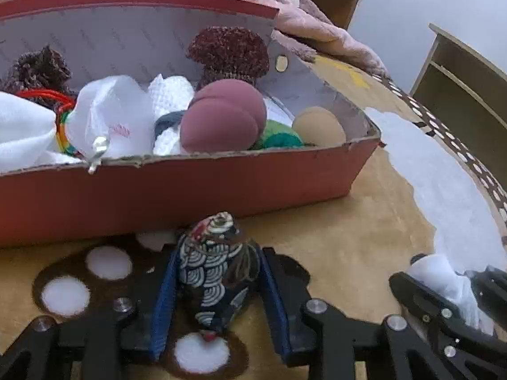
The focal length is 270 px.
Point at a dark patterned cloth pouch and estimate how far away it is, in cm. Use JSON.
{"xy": [218, 272], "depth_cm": 9.6}
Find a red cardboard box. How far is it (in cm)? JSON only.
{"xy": [136, 33], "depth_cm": 19.9}
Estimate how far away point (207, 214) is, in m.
0.13
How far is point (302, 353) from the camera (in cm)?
6.3
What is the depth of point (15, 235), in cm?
9.9
